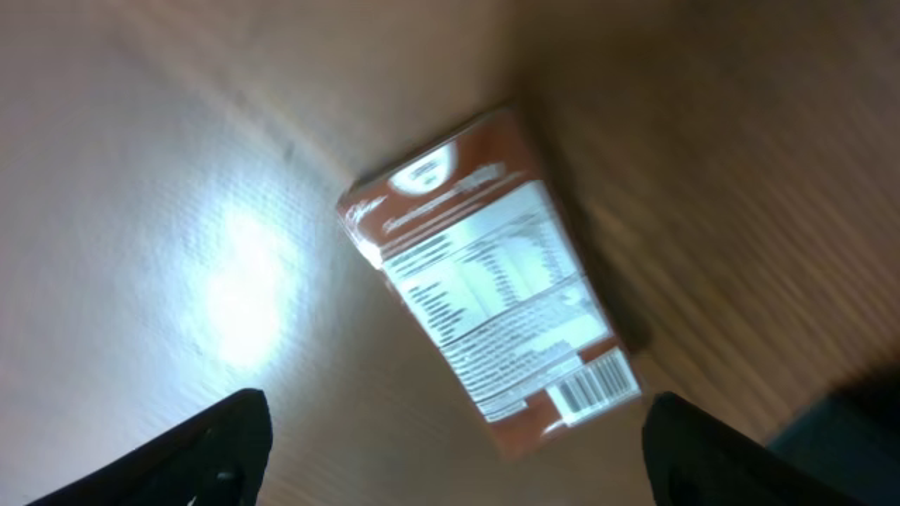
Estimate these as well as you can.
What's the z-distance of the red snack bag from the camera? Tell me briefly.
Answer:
Somewhere near 17.8 cm.
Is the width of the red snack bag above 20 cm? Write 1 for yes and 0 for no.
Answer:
0
